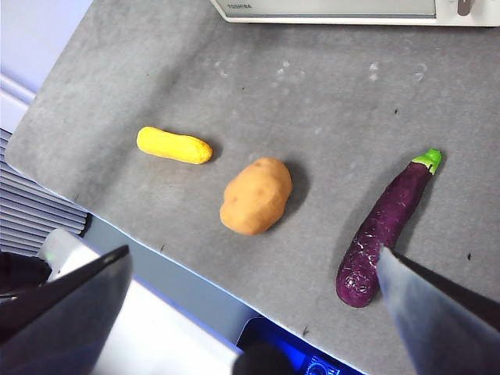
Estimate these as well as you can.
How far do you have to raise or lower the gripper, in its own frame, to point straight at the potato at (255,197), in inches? down by 2.7 inches
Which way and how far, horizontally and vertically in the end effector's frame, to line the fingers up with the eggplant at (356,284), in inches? right by 3.4 inches and down by 4.7 inches
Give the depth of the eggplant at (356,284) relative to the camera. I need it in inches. 12.1 inches
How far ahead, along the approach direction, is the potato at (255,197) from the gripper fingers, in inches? 8.6 inches
